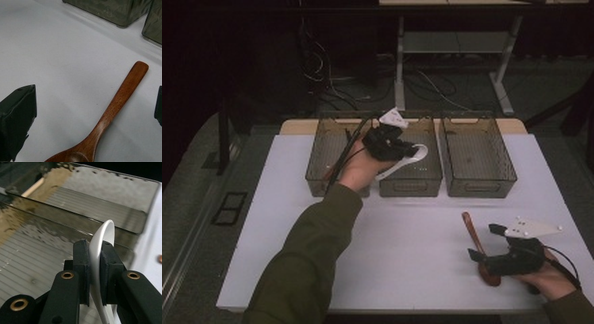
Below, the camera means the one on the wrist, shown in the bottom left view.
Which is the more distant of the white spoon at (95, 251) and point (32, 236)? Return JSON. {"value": "point (32, 236)"}
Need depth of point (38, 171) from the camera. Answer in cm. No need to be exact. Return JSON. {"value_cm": 34}
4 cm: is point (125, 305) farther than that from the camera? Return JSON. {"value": true}
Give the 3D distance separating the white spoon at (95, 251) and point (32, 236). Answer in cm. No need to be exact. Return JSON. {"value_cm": 23}
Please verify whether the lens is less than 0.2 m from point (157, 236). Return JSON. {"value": false}
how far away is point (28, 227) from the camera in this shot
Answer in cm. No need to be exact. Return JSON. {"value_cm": 28}
